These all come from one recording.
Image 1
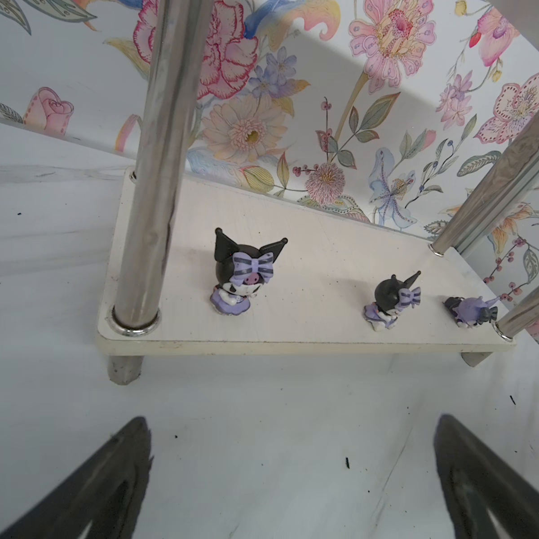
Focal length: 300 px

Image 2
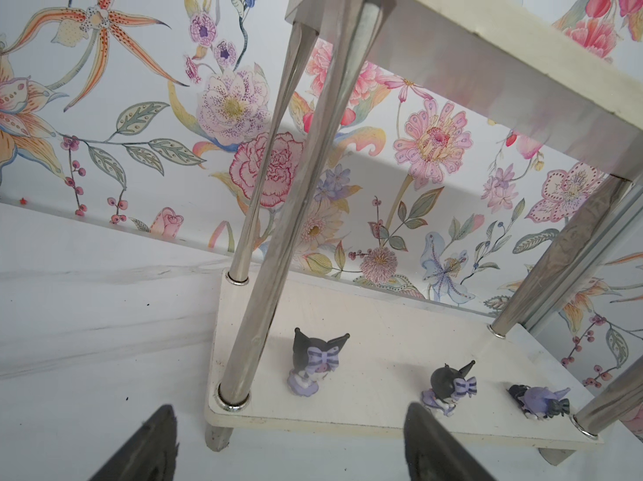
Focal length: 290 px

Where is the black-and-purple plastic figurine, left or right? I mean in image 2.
right

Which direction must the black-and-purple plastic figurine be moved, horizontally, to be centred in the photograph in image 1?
left

